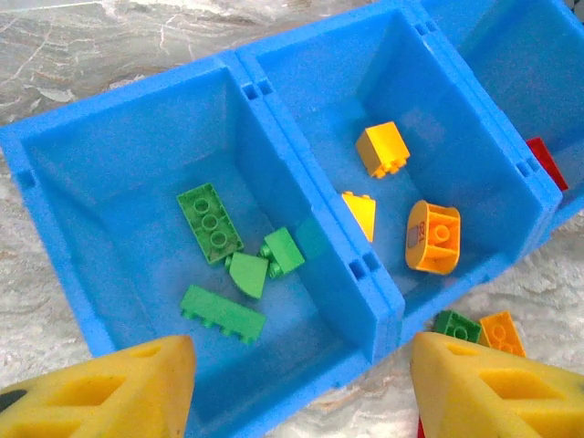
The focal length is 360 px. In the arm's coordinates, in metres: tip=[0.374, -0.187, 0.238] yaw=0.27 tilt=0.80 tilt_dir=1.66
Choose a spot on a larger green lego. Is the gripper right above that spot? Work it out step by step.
Larger green lego: at (202, 303)
Where the gripper would land: (253, 348)
Gap right in the image ≈ -0.041 m
Gap up in the image ≈ 0.032 m
Image right, in the arm's axes = (cos(yaw), sin(yaw)) = (cos(0.27), sin(0.27)) = (0.964, 0.267)
Image up, in the arm's axes = (-sin(yaw), cos(yaw)) = (-0.267, 0.964)
Move = gap right * image right + gap up * image up = -0.041 * (0.964, 0.267) + 0.032 * (-0.267, 0.964) = (-0.048, 0.020) m
New position = tip + move = (0.374, -0.187) + (-0.048, 0.020) = (0.326, -0.167) m
Length of the move = sqrt((-0.048)^2 + 0.020^2) = 0.052 m
Lined up (within 0.02 m)? 0.052 >= 0.02, so no
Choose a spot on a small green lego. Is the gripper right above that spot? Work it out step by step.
Small green lego: at (278, 248)
Where the gripper would land: (253, 348)
Gap right in the image ≈ 0.014 m
Gap up in the image ≈ 0.072 m
Image right, in the arm's axes = (cos(yaw), sin(yaw)) = (cos(0.27), sin(0.27)) = (0.964, 0.267)
Image up, in the arm's axes = (-sin(yaw), cos(yaw)) = (-0.267, 0.964)
Move = gap right * image right + gap up * image up = 0.014 * (0.964, 0.267) + 0.072 * (-0.267, 0.964) = (-0.006, 0.073) m
New position = tip + move = (0.374, -0.187) + (-0.006, 0.073) = (0.368, -0.114) m
Length of the move = sqrt((-0.006)^2 + 0.073^2) = 0.073 m
Lined up (within 0.02 m)? 0.073 >= 0.02, so no
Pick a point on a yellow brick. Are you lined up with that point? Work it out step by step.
Yellow brick: at (381, 150)
Where the gripper would land: (253, 348)
Gap right in the image ≈ 0.111 m
Gap up in the image ≈ 0.175 m
Image right, in the arm's axes = (cos(yaw), sin(yaw)) = (cos(0.27), sin(0.27)) = (0.964, 0.267)
Image up, in the arm's axes = (-sin(yaw), cos(yaw)) = (-0.267, 0.964)
Move = gap right * image right + gap up * image up = 0.111 * (0.964, 0.267) + 0.175 * (-0.267, 0.964) = (0.060, 0.198) m
New position = tip + move = (0.374, -0.187) + (0.060, 0.198) = (0.434, 0.011) m
Length of the move = sqrt(0.060^2 + 0.198^2) = 0.207 m
Lined up (within 0.02 m)? 0.207 >= 0.02, so no
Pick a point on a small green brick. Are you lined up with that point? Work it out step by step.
Small green brick: at (453, 324)
Where the gripper would land: (253, 348)
Gap right in the image ≈ 0.178 m
Gap up in the image ≈ 0.020 m
Image right, in the arm's axes = (cos(yaw), sin(yaw)) = (cos(0.27), sin(0.27)) = (0.964, 0.267)
Image up, in the arm's axes = (-sin(yaw), cos(yaw)) = (-0.267, 0.964)
Move = gap right * image right + gap up * image up = 0.178 * (0.964, 0.267) + 0.020 * (-0.267, 0.964) = (0.166, 0.067) m
New position = tip + move = (0.374, -0.187) + (0.166, 0.067) = (0.540, -0.120) m
Length of the move = sqrt(0.166^2 + 0.067^2) = 0.179 m
Lined up (within 0.02 m)? 0.179 >= 0.02, so no
